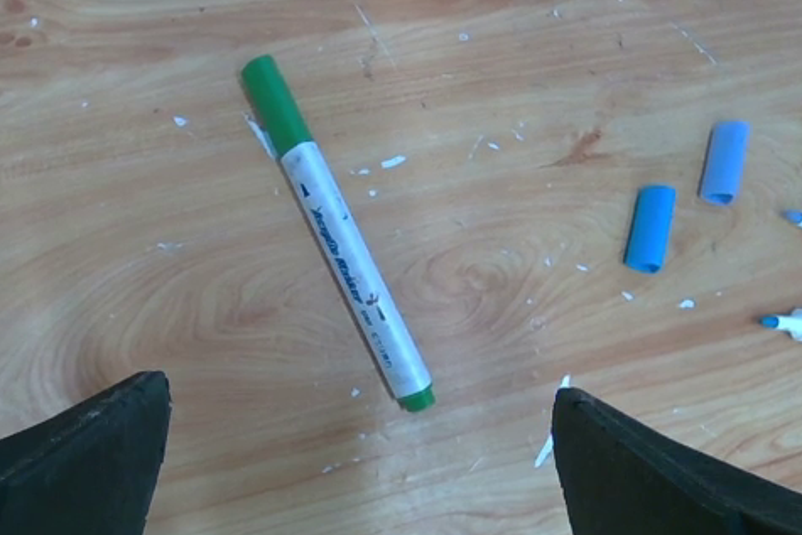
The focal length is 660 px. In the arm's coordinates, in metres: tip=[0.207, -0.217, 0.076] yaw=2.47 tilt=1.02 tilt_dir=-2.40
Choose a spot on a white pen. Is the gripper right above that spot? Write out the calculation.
White pen: at (350, 253)
Where the gripper would land: (310, 398)
Error right in the image ≈ 0.009 m
Error up in the image ≈ 0.044 m
Image right, in the arm's axes = (cos(yaw), sin(yaw)) = (cos(2.47), sin(2.47)) = (-0.783, 0.622)
Image up, in the arm's axes = (-sin(yaw), cos(yaw)) = (-0.622, -0.783)
Move = error right · image right + error up · image up = 0.009 · (-0.783, 0.622) + 0.044 · (-0.622, -0.783) = (-0.034, -0.029) m
Target = tip + move = (0.207, -0.217) + (-0.034, -0.029) = (0.173, -0.246) m
Length of the move = √((-0.034)² + (-0.029)²) = 0.045 m
Lined up (within 0.02 m)? 0.045 ≥ 0.02, so no
